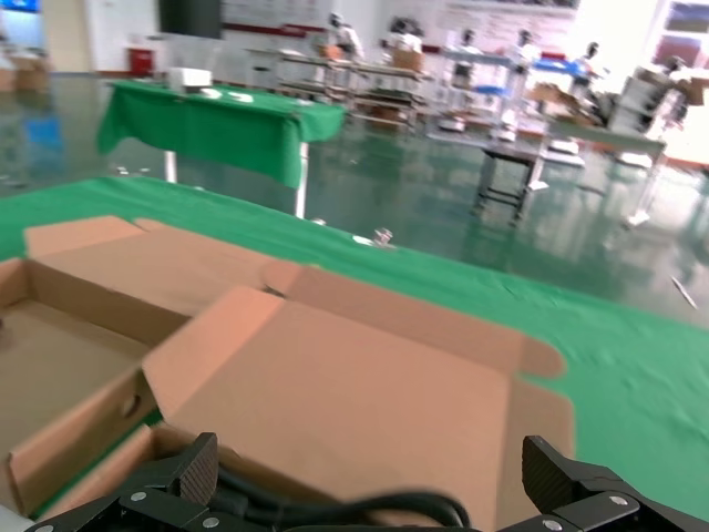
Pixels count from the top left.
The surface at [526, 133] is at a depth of 467cm.
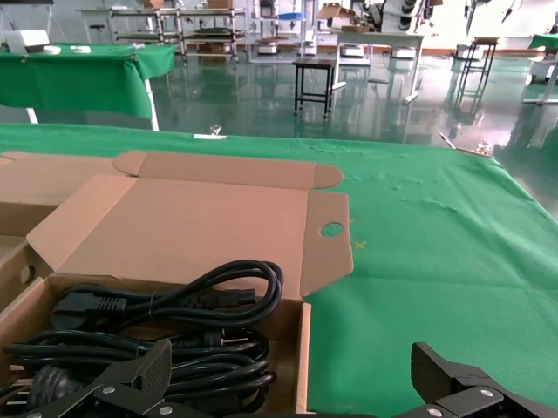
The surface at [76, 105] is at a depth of 195cm.
